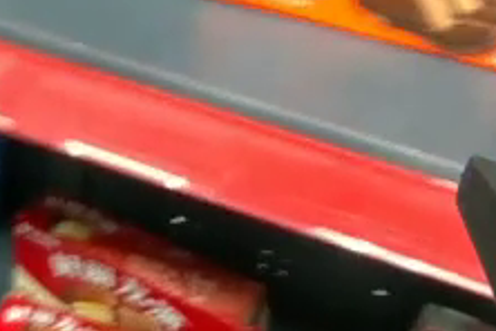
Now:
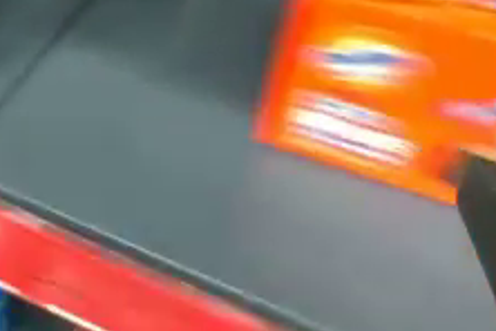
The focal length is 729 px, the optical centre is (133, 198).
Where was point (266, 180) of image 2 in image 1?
[208, 17]
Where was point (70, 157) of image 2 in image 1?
out of view
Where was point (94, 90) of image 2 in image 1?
out of view
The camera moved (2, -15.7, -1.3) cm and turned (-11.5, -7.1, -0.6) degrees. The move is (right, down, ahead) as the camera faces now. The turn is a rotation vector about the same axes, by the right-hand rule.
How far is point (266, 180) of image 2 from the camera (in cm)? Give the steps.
In image 1: (208, 17)
Lens distortion: small
Without the rotation = (208, 17) rotated by (11.5, 7.1, 0.6) degrees = (314, -154)
Disparity in y = -154 - 180 = -334 px
Pixels from centre = -154 - 198 = -352 px
Depth = (focal length × move down - pixels from centre × move ahead) / disparity = (729 × (-15.7) - (-352) × (-1.3)) / (-334) = (-11445.3 - 457.6) / (-334) = -11902.9 / (-334) = 35.6 cm
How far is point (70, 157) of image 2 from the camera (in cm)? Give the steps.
In image 1: out of view, so can't triangulate
Depth ≈ 36.1 cm
